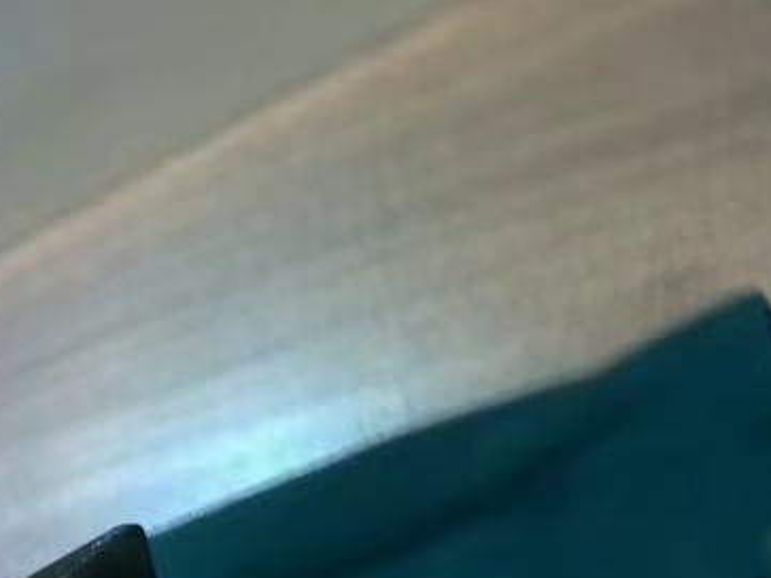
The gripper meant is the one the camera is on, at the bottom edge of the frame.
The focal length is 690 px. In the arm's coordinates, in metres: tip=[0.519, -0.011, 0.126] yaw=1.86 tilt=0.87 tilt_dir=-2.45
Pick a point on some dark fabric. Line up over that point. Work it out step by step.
Dark fabric: pixel (517, 555)
Going straight down, the gripper lands at: (657, 566)
Offset right in the image: about -0.046 m
Offset up in the image: about 0.003 m
Image right, in the arm's axes = (cos(yaw), sin(yaw)) = (cos(1.86), sin(1.86)) = (-0.285, 0.958)
Image up, in the arm's axes = (-sin(yaw), cos(yaw)) = (-0.958, -0.285)
Move = offset right * image right + offset up * image up = -0.046 * (-0.285, 0.958) + 0.003 * (-0.958, -0.285) = (0.010, -0.045) m
Goal = tip + move = (0.519, -0.011) + (0.010, -0.045) = (0.529, -0.056) m
Distance to move = sqrt(0.010^2 + (-0.045)^2) = 0.046 m
Lined up before the move (within 0.02 m)? 0.046 >= 0.02, so no
